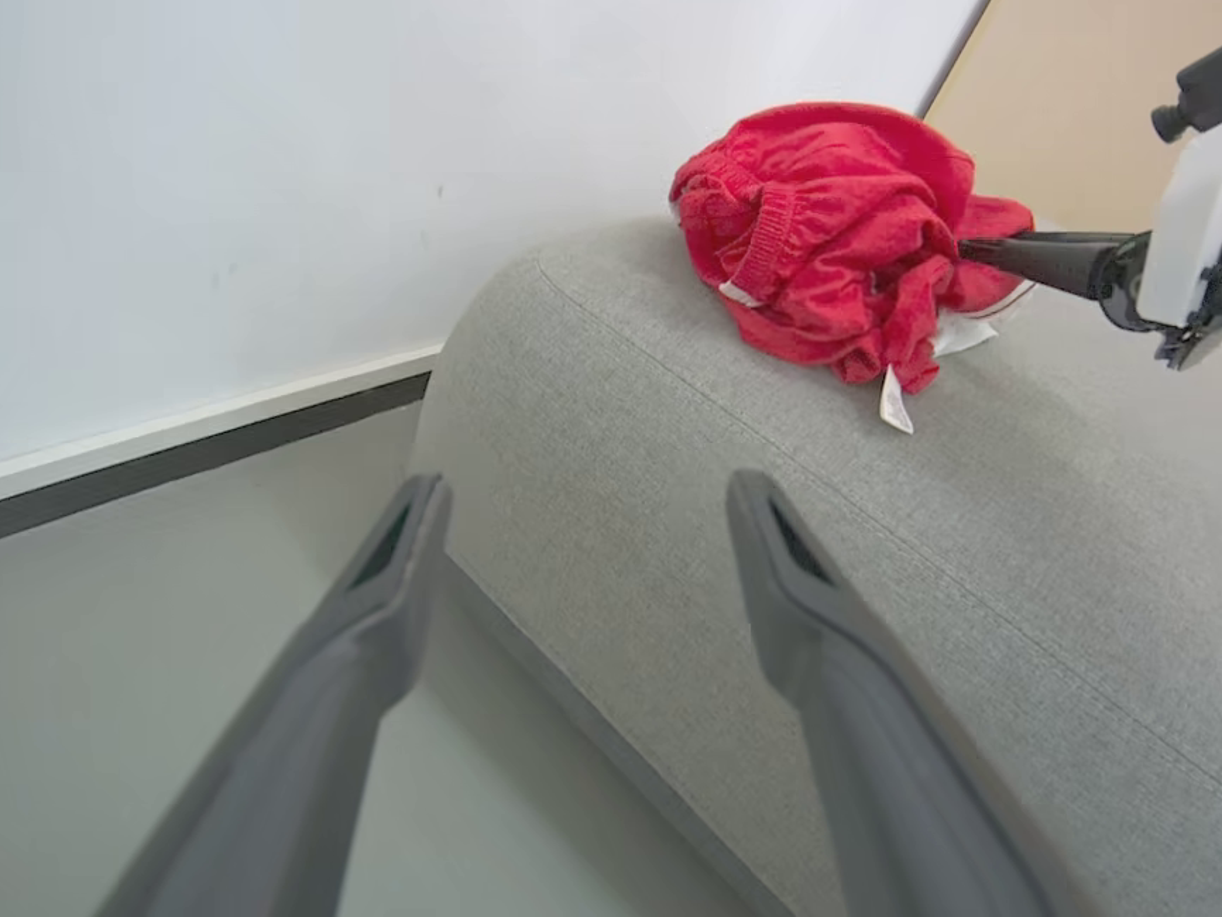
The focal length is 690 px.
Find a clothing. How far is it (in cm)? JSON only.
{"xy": [838, 240], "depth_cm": 36.5}
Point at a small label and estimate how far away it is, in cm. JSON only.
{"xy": [893, 401], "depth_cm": 36.7}
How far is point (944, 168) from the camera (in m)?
0.38
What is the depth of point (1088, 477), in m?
0.37
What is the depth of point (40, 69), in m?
0.38
